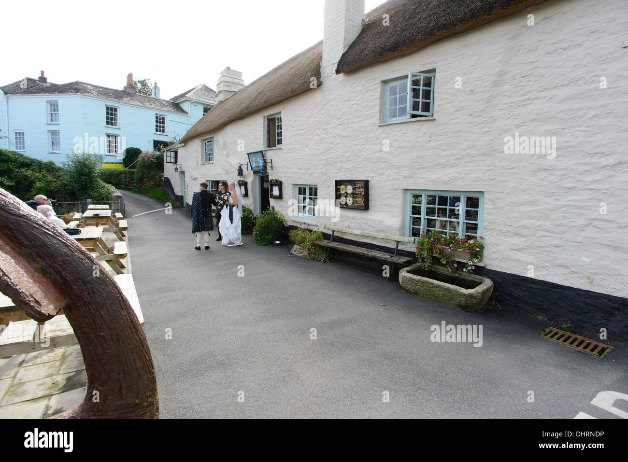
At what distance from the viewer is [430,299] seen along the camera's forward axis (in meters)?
5.80

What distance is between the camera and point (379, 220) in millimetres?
7590

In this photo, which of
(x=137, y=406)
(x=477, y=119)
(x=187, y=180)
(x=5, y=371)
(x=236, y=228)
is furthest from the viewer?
(x=187, y=180)

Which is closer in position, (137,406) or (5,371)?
(137,406)

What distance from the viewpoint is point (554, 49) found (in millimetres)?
4809

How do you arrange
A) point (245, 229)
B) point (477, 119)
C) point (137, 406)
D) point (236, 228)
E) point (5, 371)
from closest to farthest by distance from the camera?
point (137, 406) < point (5, 371) < point (477, 119) < point (236, 228) < point (245, 229)

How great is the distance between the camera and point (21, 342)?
2939mm

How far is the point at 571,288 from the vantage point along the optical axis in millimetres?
4770

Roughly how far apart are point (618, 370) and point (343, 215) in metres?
5.85

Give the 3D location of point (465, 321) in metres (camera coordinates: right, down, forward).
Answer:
(2.29, 1.36, 4.98)

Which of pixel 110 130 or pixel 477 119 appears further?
pixel 110 130

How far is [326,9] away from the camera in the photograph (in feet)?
28.5

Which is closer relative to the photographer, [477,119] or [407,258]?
[477,119]

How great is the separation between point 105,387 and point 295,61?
12.5m

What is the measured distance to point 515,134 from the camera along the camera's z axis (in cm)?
523

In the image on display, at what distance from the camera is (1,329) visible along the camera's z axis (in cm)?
324

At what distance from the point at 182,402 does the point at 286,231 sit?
7.78 metres

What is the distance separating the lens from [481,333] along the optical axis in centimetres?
465

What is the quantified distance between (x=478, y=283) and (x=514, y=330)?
101 centimetres

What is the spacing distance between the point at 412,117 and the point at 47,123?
29181 mm

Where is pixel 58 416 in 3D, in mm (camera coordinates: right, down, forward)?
(-1855, 1345, 2400)

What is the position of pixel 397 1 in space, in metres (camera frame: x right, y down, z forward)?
(2.16, -5.90, 8.52)
